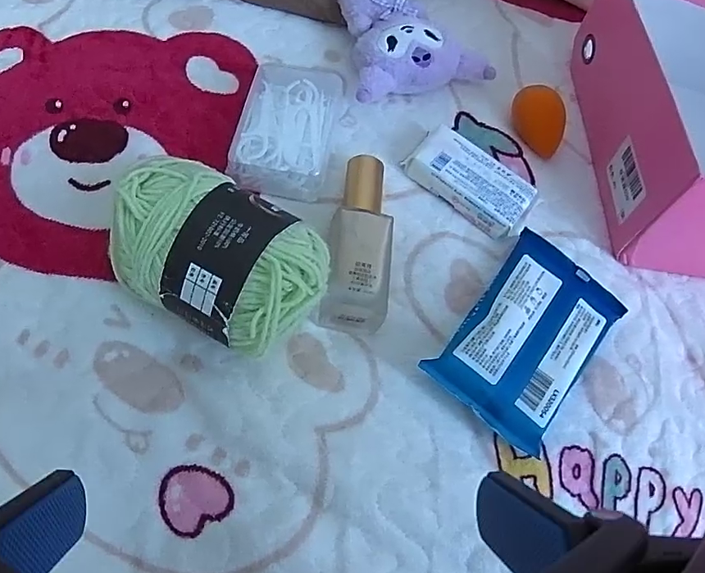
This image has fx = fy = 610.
The picture puts the white packet at (x=471, y=180) at a depth of 38.6 cm.
Between the foundation bottle at (x=358, y=247) and the green yarn ball at (x=216, y=251), the lens is nearest to the green yarn ball.
In camera coordinates, the empty pink box at (x=671, y=189) has a depth of 33.0 cm.
Out of the blue wipes pack at (x=525, y=329) and the orange sponge at (x=538, y=114), the one further from the camera is the orange sponge.
The distance from the camera to the spot at pixel (x=363, y=379) is 33.6 cm.
